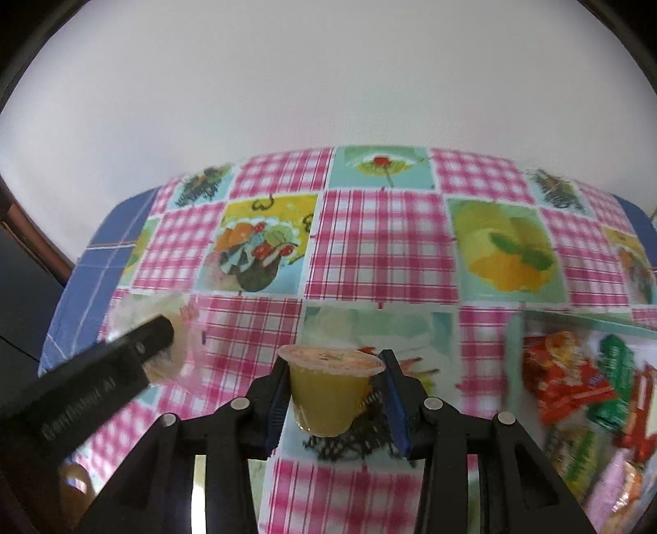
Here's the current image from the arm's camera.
The point at [310, 264] to the point at [366, 145], how far in inches? Leave out the unit. -> 7.4
what is distance of the point at [366, 145] to the camera
Measure in inches. Leave out the unit. -> 11.2
At what distance from the camera does the point at [329, 429] appear in inches? Leave out the unit. -> 3.9
Which is at a greater distance from the camera, the point at [280, 478] or the point at [159, 184]? -> point at [159, 184]
Does the point at [310, 264] fall at a range of less than 6in from the camera? Write 1 for yes and 0 for no. -> 0
Given the point at [164, 236] and the point at [342, 236], return the one closer to the camera. -> point at [342, 236]
Report the point-to-point distance between the point at [342, 236] and the point at [280, 478]. Measure in inches. Leave out the unit. -> 8.1
